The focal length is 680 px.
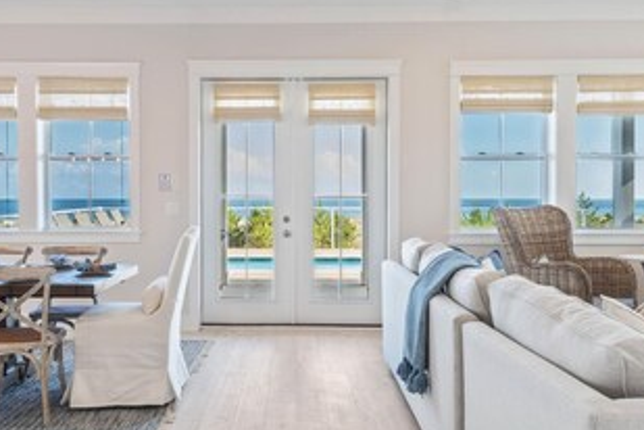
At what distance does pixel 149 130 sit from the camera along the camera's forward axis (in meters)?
5.77

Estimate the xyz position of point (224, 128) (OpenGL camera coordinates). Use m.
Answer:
(-0.89, 0.78, -6.01)

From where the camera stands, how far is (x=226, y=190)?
6.06 meters

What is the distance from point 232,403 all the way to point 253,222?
7.75ft

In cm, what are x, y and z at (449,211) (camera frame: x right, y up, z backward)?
(109, 3, -597)

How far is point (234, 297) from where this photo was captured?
20.0 feet

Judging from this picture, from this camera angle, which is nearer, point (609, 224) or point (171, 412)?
point (171, 412)

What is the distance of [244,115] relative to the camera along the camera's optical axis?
5916 millimetres

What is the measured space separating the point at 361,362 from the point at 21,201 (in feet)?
10.7

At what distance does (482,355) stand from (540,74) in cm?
422

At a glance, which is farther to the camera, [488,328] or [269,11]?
[269,11]

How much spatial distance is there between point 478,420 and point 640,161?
4.51m

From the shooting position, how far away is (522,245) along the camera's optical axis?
215 inches

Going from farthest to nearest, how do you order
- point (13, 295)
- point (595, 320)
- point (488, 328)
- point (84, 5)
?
point (84, 5)
point (13, 295)
point (488, 328)
point (595, 320)

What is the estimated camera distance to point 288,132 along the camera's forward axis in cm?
599

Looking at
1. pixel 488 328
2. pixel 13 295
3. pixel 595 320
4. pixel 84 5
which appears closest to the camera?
pixel 595 320

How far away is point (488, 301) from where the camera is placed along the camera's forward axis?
275 centimetres

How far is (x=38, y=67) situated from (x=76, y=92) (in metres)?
0.38

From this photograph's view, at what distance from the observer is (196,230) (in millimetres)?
4394

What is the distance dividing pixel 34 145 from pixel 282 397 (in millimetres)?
3315

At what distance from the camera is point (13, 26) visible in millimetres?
5692

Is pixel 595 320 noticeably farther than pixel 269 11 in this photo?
No

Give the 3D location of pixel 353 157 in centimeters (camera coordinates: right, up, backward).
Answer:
(27, 52, -609)
